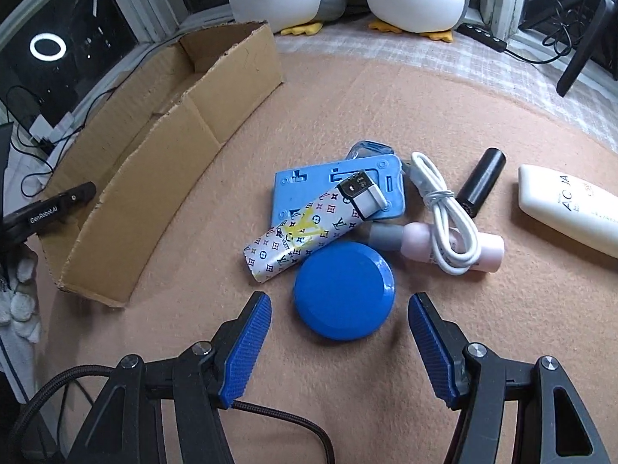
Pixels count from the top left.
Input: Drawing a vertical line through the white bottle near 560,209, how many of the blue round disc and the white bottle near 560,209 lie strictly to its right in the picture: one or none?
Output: none
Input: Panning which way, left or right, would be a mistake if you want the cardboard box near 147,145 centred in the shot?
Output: right
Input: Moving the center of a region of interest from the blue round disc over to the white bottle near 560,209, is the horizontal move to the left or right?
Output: right
